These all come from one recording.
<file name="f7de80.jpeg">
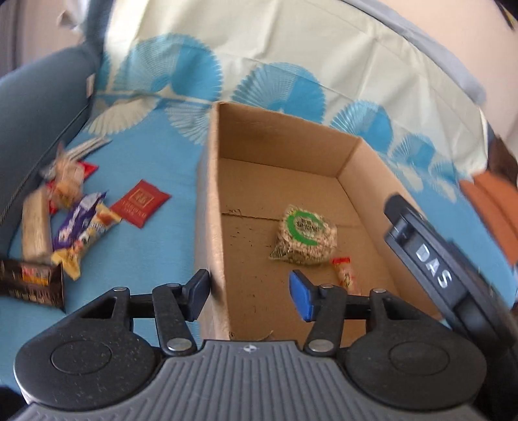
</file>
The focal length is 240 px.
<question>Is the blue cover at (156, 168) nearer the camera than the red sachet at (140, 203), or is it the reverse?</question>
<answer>the red sachet</answer>
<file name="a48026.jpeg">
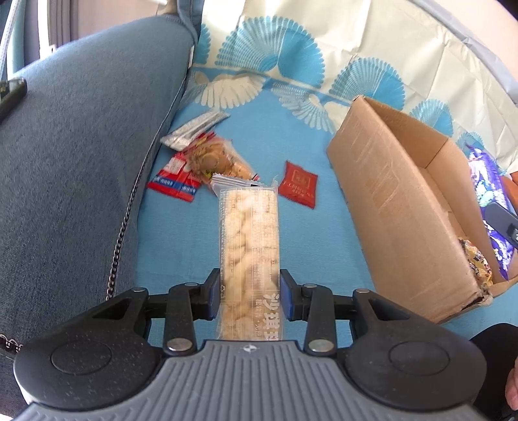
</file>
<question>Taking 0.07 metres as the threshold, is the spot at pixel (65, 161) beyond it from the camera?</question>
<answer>yes</answer>
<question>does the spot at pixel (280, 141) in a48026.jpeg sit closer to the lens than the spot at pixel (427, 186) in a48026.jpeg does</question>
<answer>no</answer>
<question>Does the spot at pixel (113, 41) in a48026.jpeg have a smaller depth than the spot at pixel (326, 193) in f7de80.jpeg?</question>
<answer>yes</answer>
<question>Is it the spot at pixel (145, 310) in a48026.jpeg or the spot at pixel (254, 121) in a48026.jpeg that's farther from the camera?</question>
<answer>the spot at pixel (254, 121) in a48026.jpeg</answer>
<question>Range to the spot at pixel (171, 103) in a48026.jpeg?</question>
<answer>around 0.350 metres</answer>
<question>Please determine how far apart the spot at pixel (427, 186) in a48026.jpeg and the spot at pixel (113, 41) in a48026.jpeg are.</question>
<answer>around 0.392 metres</answer>
